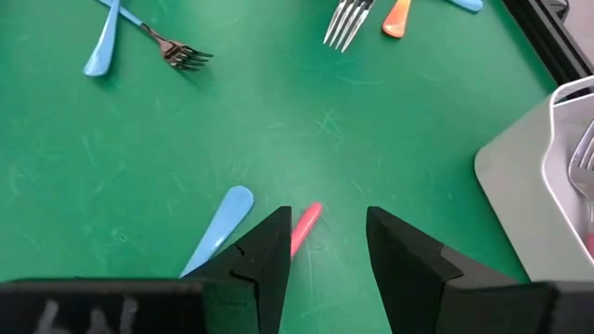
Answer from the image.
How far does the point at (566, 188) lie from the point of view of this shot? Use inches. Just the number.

9.7

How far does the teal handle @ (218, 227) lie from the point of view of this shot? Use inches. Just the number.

8.1

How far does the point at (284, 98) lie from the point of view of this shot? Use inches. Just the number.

9.8

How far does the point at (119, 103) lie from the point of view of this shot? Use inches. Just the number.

9.1

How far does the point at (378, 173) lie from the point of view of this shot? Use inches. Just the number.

9.3

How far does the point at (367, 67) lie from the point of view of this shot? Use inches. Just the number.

10.6

